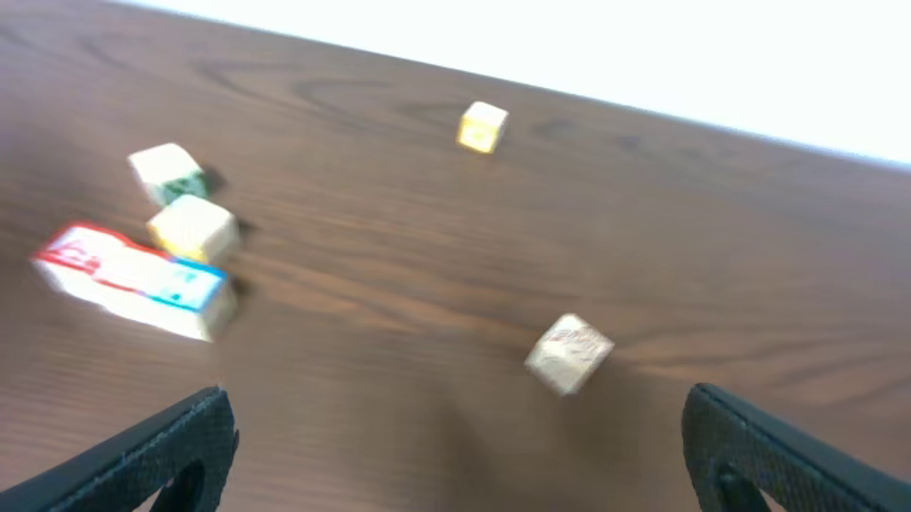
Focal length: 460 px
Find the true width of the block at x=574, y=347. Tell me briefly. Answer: The true width of the block at x=574, y=347 is 3.3 centimeters.
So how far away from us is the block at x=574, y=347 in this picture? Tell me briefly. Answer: The depth at the block at x=574, y=347 is 26.3 centimeters.
